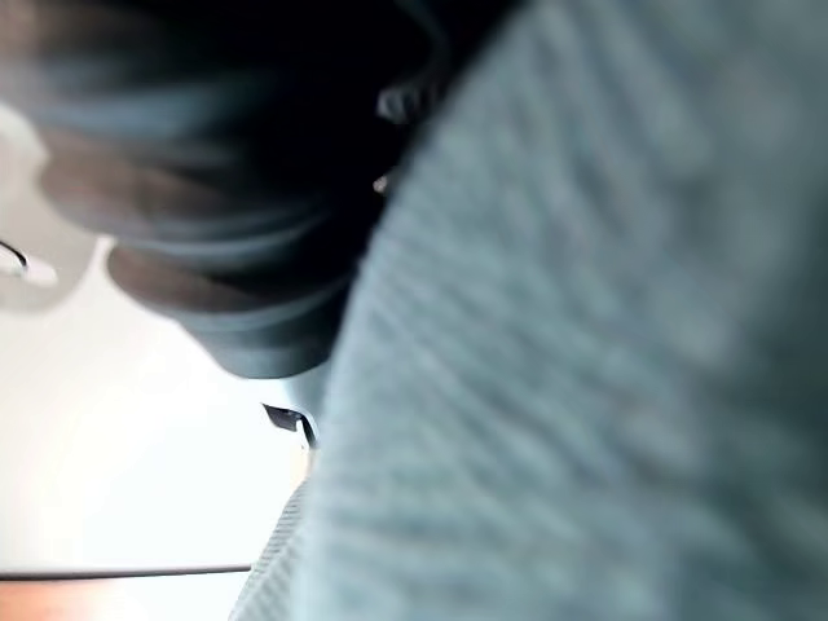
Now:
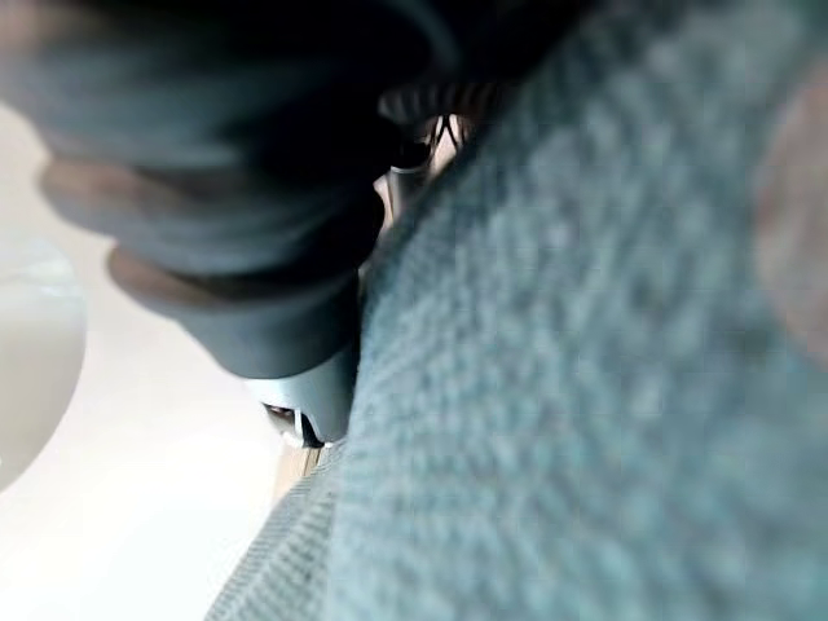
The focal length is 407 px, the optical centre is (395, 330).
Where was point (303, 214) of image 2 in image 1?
on the gripper
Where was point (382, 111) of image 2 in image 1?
on the gripper
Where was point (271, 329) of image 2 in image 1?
on the gripper
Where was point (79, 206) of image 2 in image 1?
on the gripper
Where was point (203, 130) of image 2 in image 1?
on the gripper
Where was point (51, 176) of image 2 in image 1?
on the gripper
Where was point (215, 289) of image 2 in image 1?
on the gripper
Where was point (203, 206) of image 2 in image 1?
on the gripper
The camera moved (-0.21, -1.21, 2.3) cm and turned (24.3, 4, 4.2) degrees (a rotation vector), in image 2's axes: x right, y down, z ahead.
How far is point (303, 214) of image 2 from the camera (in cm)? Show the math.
In image 1: it moves with the camera, so can't triangulate
Estimated depth ≈ 6.4 cm
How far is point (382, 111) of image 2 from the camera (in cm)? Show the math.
In image 1: it moves with the camera, so can't triangulate
Estimated depth ≈ 7.0 cm
